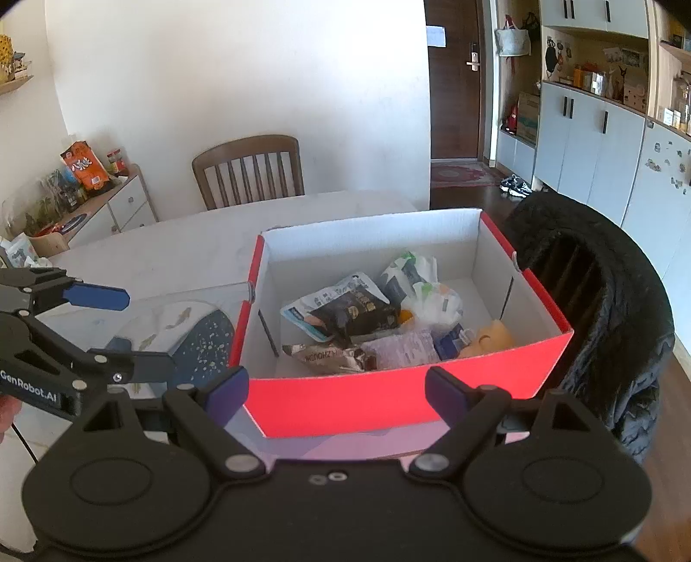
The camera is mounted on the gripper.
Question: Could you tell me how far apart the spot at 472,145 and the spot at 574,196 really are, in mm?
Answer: 1372

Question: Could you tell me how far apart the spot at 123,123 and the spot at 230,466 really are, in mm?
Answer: 1528

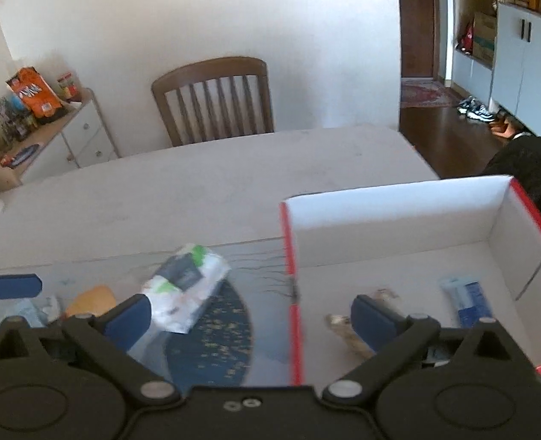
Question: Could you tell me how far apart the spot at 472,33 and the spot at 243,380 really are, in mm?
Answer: 2881

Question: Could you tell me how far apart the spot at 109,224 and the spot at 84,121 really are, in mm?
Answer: 825

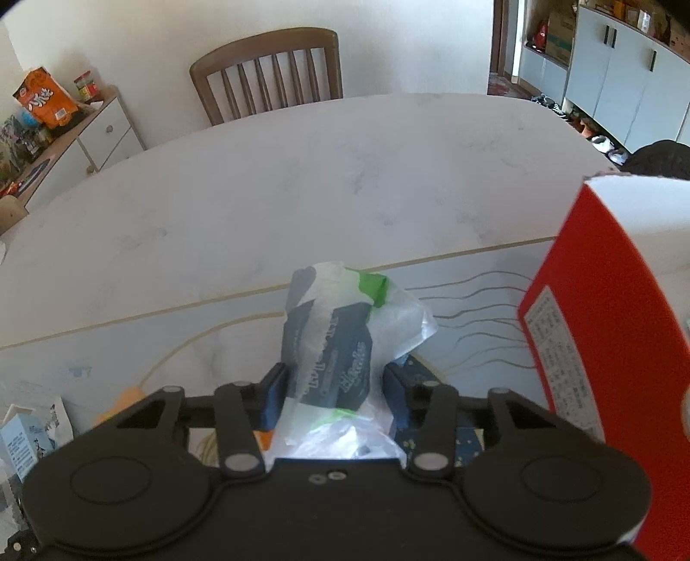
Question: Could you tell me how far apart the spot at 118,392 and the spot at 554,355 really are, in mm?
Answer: 290

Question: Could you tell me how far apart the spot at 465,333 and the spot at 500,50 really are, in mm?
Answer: 3125

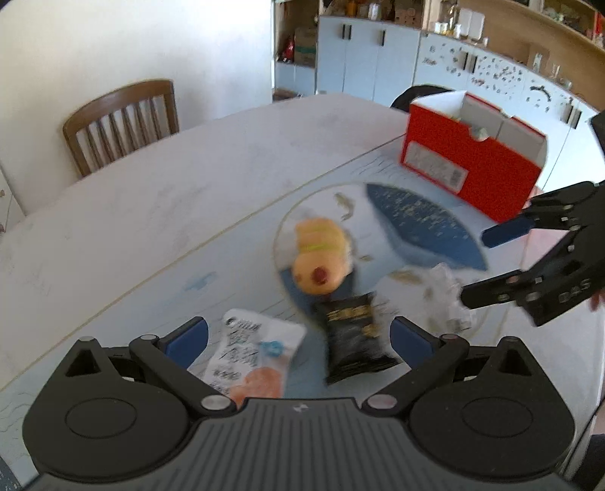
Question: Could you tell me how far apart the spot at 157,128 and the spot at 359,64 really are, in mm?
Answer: 1875

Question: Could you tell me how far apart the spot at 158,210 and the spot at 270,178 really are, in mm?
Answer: 157

